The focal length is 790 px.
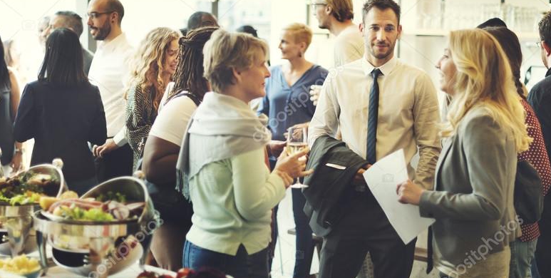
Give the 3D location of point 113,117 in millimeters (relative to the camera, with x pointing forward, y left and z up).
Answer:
(4650, 960, 129)

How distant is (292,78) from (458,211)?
2282 millimetres

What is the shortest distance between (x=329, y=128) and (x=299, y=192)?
103 centimetres

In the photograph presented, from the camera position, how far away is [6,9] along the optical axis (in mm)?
7188

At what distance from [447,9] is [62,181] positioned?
4667 mm

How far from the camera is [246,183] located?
7.62 feet

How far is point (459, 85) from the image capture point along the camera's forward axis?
8.30 feet

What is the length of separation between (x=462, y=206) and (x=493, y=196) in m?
0.10

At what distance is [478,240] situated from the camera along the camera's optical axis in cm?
249

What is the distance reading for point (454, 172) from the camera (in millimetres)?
2533

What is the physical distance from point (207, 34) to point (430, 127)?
96cm

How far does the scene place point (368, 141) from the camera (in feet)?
10.4

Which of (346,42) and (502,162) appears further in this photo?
(346,42)

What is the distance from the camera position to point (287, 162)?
2478 mm

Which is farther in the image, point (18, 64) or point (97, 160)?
point (18, 64)

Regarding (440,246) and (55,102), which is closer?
(440,246)

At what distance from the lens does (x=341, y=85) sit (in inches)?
129

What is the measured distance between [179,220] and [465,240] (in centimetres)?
107

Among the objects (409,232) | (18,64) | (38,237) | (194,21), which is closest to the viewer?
(38,237)

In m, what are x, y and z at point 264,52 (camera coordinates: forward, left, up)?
(2.48, 0.04, 0.27)

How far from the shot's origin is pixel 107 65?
466 centimetres

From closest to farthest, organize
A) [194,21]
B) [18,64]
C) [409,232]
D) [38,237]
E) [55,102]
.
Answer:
[38,237], [409,232], [55,102], [194,21], [18,64]

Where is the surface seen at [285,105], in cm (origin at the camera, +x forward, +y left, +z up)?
(457, -6, 20)
